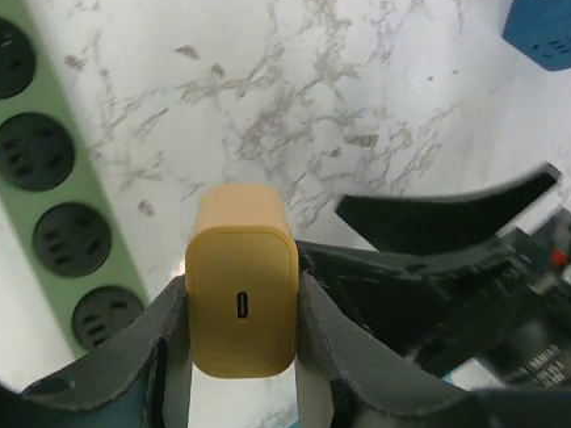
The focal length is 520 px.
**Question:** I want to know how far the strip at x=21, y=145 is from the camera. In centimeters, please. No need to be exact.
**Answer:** 23

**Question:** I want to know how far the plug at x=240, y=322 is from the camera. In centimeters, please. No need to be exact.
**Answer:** 13

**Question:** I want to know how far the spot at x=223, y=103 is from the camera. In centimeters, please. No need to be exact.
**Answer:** 30

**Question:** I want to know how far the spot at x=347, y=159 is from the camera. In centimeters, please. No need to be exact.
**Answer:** 34

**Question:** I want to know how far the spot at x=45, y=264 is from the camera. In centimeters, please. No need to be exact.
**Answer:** 23

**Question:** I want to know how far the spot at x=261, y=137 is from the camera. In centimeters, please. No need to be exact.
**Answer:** 31

